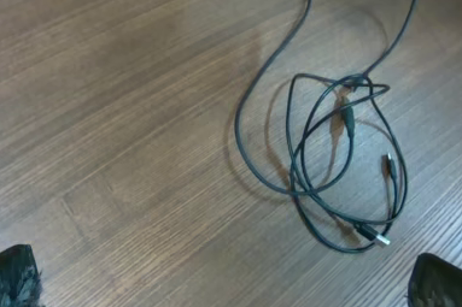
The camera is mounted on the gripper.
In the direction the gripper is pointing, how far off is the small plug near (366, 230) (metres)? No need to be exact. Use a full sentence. Along the tool axis, the small plug near (366, 230) sits beyond the tool tip by 0.24 m.
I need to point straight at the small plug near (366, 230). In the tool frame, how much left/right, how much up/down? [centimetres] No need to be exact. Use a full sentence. In the tool frame, pointing the fingers straight at the small plug near (366, 230) calls for a shift of 14 cm to the right and 19 cm down.
